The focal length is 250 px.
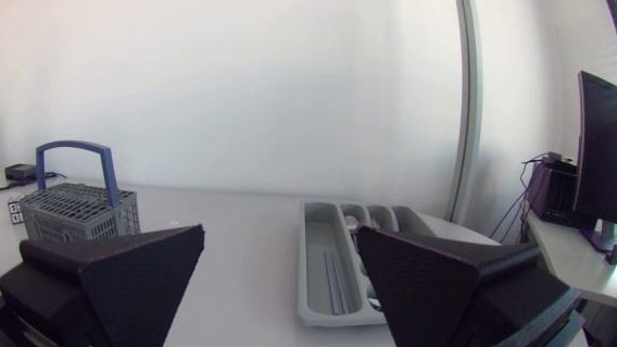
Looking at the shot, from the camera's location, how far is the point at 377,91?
31.10 inches

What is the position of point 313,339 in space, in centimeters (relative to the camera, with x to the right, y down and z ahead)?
(1.1, 20.2, 25.2)

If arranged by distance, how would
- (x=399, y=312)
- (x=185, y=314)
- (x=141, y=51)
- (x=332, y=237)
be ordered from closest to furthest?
(x=399, y=312) < (x=185, y=314) < (x=332, y=237) < (x=141, y=51)

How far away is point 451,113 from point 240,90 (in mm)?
791

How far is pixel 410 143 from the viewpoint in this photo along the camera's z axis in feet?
2.77

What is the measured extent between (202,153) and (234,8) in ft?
1.68

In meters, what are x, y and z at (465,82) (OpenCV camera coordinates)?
(0.474, -0.263, 0.590)

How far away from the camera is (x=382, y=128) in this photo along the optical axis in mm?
821

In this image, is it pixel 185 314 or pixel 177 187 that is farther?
pixel 177 187

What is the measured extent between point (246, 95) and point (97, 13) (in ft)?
2.59

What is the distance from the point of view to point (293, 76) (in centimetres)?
74.6

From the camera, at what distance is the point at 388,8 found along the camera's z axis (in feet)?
2.37

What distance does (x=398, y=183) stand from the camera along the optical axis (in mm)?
874

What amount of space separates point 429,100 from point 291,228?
68.3 cm

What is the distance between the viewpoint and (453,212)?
67.3 cm

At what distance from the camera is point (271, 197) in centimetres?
77.8

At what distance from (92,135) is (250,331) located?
94.5 cm

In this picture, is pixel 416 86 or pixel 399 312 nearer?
pixel 399 312

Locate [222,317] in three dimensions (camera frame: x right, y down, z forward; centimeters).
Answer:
(-10.8, 18.9, 27.0)

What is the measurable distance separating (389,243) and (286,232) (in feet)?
1.59

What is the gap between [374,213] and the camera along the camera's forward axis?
58.3 cm

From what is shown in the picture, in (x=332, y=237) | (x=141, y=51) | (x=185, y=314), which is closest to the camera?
(x=185, y=314)

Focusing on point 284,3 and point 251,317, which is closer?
point 251,317
